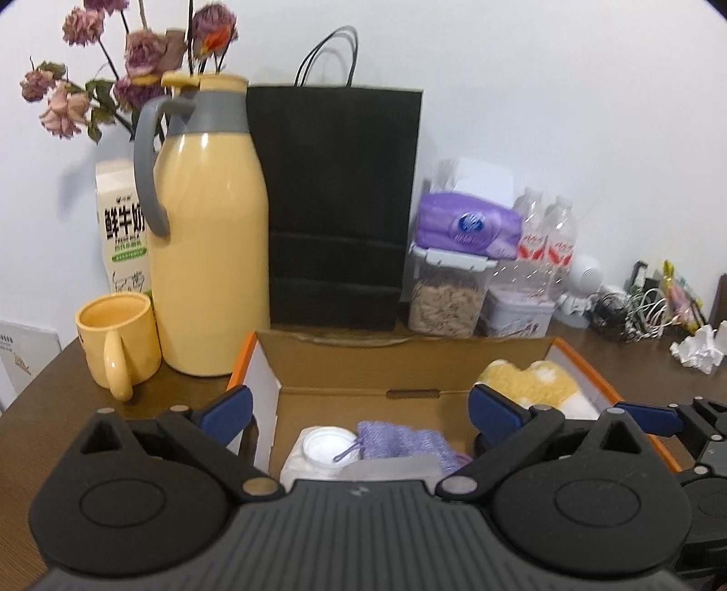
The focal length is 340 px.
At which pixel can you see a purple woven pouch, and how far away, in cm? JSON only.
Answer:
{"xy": [405, 443], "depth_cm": 25.0}

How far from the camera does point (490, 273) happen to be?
421 mm

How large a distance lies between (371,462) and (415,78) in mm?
521

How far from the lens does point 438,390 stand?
1.150 feet

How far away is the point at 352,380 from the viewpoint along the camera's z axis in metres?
0.334

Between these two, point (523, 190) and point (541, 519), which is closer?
point (541, 519)

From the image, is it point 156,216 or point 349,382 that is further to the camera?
point 349,382

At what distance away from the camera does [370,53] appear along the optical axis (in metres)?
0.424

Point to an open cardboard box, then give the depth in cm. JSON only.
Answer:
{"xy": [409, 359], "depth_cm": 33.0}

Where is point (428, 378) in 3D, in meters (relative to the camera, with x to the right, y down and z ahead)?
(0.069, 0.077, 0.342)

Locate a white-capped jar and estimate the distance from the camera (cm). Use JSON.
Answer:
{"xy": [327, 448], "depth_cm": 22.8}

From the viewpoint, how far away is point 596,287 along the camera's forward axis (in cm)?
52.4

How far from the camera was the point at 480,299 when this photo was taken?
17.53 inches

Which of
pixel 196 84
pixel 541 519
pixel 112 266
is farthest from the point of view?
pixel 112 266

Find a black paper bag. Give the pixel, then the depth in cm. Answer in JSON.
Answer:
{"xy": [336, 205], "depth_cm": 41.9}

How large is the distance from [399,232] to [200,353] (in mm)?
280

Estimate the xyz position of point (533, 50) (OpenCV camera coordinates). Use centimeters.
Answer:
(29.9, -44.1, 40.9)

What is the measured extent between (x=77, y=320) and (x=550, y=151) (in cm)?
72.8

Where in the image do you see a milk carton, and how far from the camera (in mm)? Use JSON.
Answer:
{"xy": [121, 227], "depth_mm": 349}

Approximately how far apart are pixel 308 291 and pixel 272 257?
0.068 m

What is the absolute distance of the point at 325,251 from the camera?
1.445 ft

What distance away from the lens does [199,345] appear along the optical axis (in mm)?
322

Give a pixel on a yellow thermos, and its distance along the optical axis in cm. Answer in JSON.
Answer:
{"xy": [209, 255], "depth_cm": 29.4}
